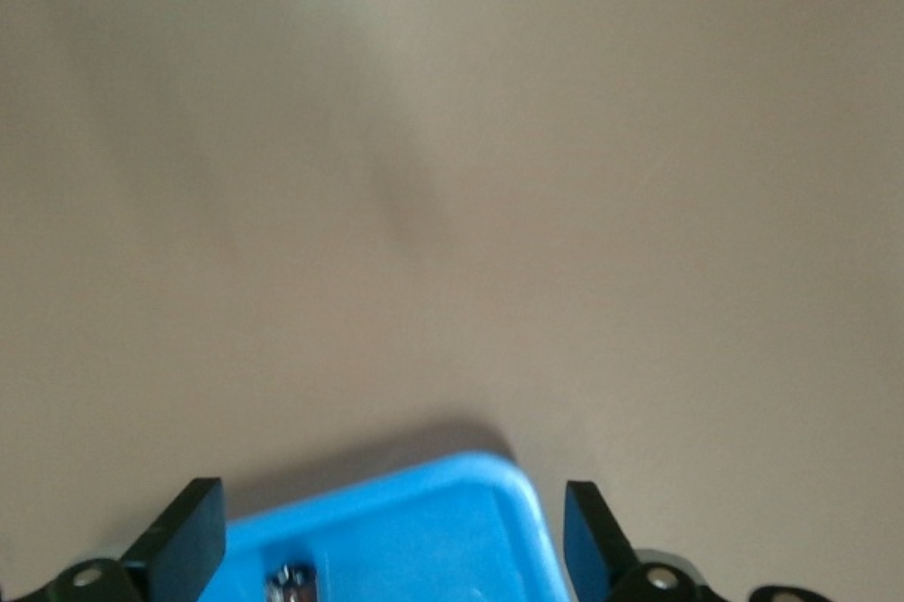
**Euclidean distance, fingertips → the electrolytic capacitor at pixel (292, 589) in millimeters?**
Approximately 210 millimetres

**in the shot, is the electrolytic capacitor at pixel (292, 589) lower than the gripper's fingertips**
Yes

